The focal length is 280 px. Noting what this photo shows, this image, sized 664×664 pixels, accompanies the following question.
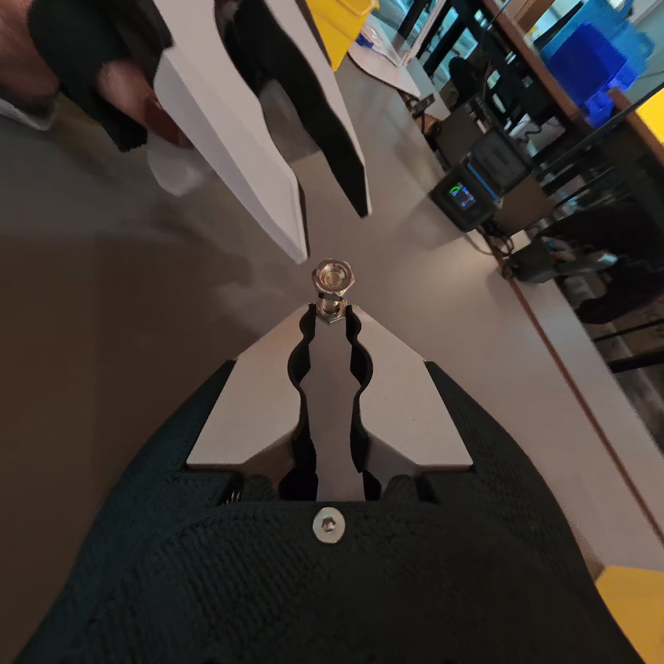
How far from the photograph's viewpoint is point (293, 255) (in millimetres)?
105

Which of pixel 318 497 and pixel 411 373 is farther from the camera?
pixel 318 497

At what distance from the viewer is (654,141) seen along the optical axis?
1.031 meters

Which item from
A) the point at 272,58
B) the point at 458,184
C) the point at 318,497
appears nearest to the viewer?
the point at 272,58

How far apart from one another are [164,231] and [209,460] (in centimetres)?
15.2

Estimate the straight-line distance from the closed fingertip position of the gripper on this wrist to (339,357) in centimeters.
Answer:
5.2

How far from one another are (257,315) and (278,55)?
0.402ft

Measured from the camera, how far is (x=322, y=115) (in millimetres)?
124

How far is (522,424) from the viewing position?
0.274 metres

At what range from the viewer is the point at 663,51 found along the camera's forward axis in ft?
7.581

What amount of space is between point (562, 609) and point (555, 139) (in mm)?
2177

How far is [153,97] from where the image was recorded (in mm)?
89

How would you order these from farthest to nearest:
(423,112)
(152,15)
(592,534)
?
(423,112), (592,534), (152,15)

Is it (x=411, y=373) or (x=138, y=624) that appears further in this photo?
(x=411, y=373)

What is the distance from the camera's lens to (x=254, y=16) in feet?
0.356

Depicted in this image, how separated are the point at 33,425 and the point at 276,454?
4.32 inches

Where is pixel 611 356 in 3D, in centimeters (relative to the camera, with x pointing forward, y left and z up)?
(254.7, -255.7, -22.6)

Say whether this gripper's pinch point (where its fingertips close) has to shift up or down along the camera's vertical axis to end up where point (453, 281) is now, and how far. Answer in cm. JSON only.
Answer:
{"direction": "up", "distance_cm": 4.4}

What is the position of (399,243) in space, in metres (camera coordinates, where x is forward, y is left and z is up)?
(0.288, -0.069, 0.091)

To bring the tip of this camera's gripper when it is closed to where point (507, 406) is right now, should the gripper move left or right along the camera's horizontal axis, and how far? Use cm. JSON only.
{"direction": "right", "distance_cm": 17.3}

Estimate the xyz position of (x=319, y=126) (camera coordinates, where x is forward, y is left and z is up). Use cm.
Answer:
(12.7, 0.6, 9.4)

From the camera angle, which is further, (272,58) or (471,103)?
(471,103)

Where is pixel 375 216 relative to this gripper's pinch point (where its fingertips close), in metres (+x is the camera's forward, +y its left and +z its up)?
(0.132, -0.045, 0.105)

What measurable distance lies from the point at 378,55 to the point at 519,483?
645 mm

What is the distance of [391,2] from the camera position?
304.7 centimetres

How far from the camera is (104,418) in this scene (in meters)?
0.119

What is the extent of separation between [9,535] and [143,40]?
159 millimetres
